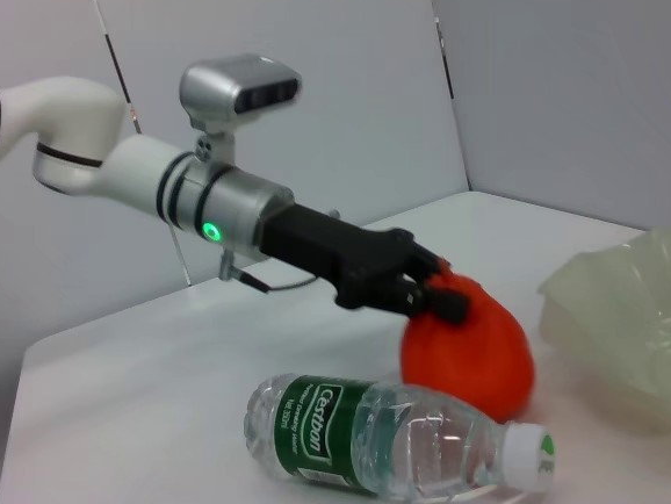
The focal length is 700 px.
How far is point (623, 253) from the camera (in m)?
0.517
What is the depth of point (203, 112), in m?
0.455
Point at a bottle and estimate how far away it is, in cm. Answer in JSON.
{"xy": [399, 443], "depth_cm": 36.8}
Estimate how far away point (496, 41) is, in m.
0.806
